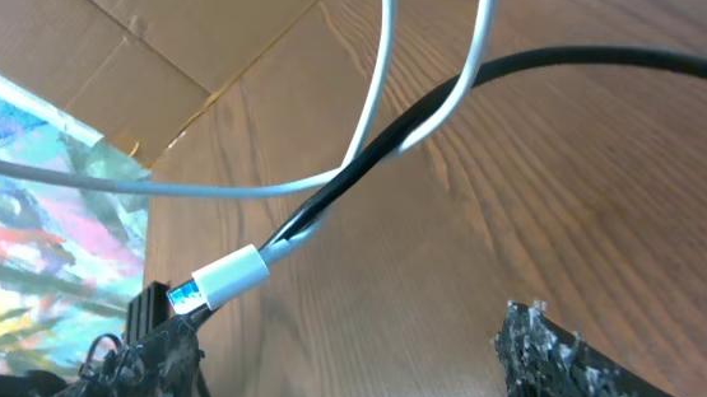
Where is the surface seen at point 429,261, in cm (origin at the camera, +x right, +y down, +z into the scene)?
(6.2, 5.1, 33.9)

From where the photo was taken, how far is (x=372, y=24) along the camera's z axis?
0.572 metres

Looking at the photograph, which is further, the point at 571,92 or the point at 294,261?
the point at 294,261

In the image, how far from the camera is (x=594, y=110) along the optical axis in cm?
31.9

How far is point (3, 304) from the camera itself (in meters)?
0.981

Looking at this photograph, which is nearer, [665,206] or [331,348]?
[665,206]

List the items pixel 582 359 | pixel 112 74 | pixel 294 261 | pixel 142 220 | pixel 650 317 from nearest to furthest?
pixel 582 359 → pixel 650 317 → pixel 294 261 → pixel 112 74 → pixel 142 220

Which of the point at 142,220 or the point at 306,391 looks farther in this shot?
the point at 142,220

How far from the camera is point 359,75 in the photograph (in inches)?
20.85

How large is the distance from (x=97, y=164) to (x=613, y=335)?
2.927 feet

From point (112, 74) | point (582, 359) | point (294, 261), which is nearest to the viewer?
point (582, 359)

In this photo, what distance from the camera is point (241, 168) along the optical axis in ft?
1.959

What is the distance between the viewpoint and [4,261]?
35.57 inches

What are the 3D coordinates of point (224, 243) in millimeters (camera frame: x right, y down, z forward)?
(-167, 58, 528)

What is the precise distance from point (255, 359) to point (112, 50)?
0.588m

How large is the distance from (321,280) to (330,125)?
206mm

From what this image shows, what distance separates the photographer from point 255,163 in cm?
58.1

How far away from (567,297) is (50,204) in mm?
970

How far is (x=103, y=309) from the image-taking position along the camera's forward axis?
1068mm

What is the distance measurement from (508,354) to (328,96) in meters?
0.498

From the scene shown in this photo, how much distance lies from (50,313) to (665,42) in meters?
1.317

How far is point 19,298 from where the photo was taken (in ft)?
3.223

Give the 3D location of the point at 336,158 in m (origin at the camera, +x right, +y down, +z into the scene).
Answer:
(-0.020, -0.046, 0.477)
